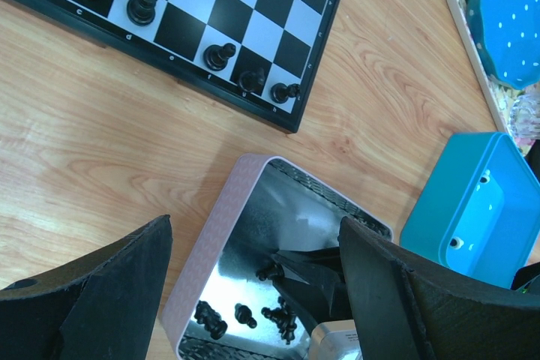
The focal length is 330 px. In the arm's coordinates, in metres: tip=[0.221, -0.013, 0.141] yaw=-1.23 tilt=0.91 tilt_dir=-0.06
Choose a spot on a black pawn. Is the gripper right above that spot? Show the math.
Black pawn: at (217, 54)
Spot straight below the gripper: (180, 191)
Gap right in the picture ~ 0.021 m
Gap up in the picture ~ 0.106 m
Picture right, in the arm's axes = (cos(yaw), sin(yaw)) = (cos(-1.23), sin(-1.23)) = (0.334, -0.942)
Picture up, in the arm's axes = (-sin(yaw), cos(yaw)) = (0.942, 0.334)
Move = gap right * picture right + gap up * picture up = 0.021 * (0.334, -0.942) + 0.106 * (0.942, 0.334) = (0.107, 0.016) m
Goal = tip + move = (0.221, -0.013) + (0.107, 0.016) = (0.328, 0.003) m
Length of the move = sqrt(0.107**2 + 0.016**2) = 0.108 m
Lined up (within 0.02 m)? 0.108 >= 0.02, so no
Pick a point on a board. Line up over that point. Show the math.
Board: at (277, 30)
Spot straight below the gripper: (180, 191)
Gap right in the picture ~ 0.078 m
Gap up in the picture ~ 0.138 m
Picture right, in the arm's axes = (cos(yaw), sin(yaw)) = (cos(-1.23), sin(-1.23)) = (0.334, -0.942)
Picture up, in the arm's axes = (-sin(yaw), cos(yaw)) = (0.942, 0.334)
Move = gap right * picture right + gap up * picture up = 0.078 * (0.334, -0.942) + 0.138 * (0.942, 0.334) = (0.156, -0.027) m
Goal = tip + move = (0.221, -0.013) + (0.156, -0.027) = (0.377, -0.040) m
Length of the move = sqrt(0.156**2 + (-0.027)**2) = 0.158 m
Already lined up (within 0.02 m)? 0.158 >= 0.02, so no
